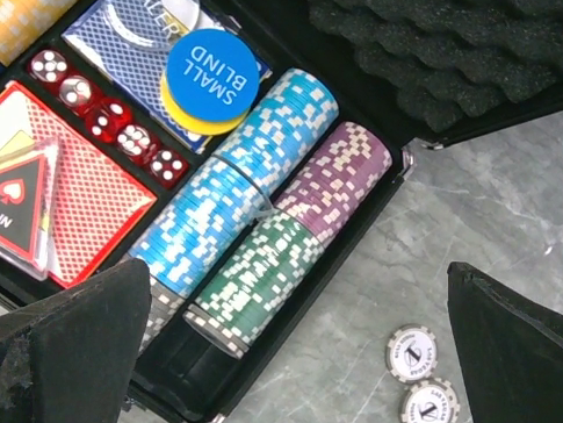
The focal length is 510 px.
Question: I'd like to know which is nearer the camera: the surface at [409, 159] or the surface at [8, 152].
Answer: The surface at [8, 152].

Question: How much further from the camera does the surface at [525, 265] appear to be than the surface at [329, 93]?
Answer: Around 83mm.

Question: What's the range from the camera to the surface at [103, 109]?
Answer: Around 269mm.

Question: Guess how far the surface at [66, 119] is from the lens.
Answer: Around 271mm.

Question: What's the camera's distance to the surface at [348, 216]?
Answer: Around 289mm.

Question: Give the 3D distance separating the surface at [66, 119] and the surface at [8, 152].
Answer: Around 33mm.

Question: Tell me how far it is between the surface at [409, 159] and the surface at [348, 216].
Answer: Around 55mm.

